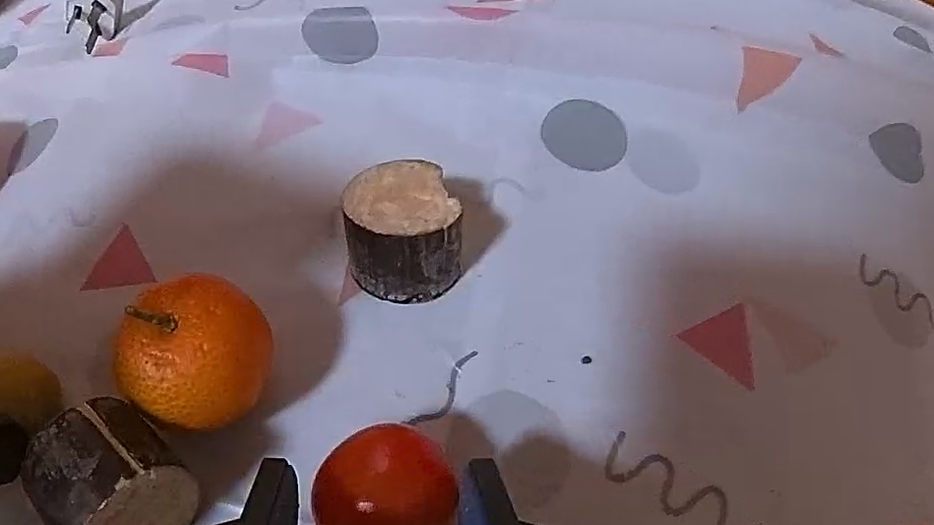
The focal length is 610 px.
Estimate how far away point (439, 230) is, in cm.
15.1
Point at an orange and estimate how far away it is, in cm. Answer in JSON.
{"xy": [194, 351], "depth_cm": 12.8}
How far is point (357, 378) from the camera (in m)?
0.156
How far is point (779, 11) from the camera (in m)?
0.228
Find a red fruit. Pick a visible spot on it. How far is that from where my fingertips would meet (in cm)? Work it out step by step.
Where the fingertips would meet: at (381, 479), depth ≈ 12.9 cm
Red fruit: at (386, 491), depth ≈ 11.7 cm
Ahead = object depth − fingertip depth = 11.7 − 12.9 = -1.2 cm
Right of the fingertips ≈ 0.1 cm
Down from the fingertips ≈ -0.1 cm
Straight-line distance = √(ahead² + right² + down²) = √((-1.2)² + 0.1² + (-0.1)²) = 1.2 cm
